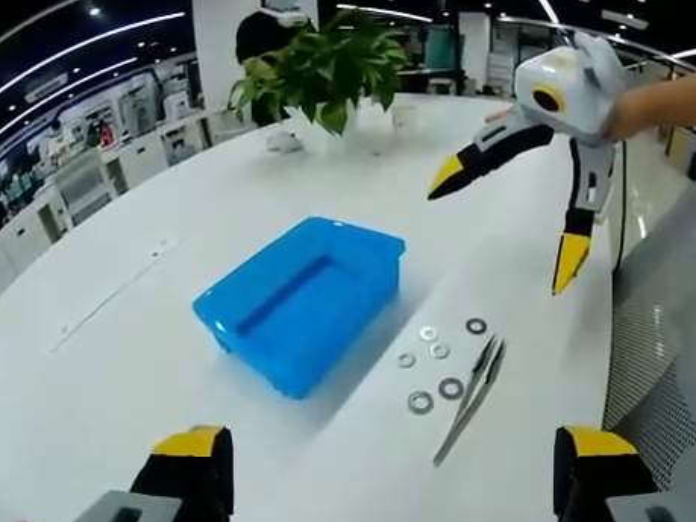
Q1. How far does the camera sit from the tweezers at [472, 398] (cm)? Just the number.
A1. 20.9

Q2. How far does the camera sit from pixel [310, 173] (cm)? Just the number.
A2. 63.3

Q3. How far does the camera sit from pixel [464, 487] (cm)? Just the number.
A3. 15.5

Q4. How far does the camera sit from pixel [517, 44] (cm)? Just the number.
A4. 449.2

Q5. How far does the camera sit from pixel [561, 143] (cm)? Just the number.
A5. 75.7

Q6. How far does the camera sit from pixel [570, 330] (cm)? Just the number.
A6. 24.0

